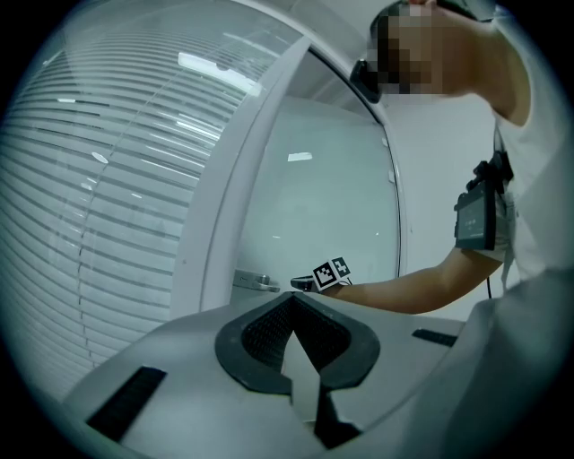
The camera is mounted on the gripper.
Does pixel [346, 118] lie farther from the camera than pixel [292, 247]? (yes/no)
yes

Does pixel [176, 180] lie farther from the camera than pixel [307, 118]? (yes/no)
no

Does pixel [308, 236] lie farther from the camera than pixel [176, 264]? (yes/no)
yes

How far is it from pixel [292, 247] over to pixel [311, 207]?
148 millimetres

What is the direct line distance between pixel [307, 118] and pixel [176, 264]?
668 millimetres

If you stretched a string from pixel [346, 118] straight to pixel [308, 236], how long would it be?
759 millimetres

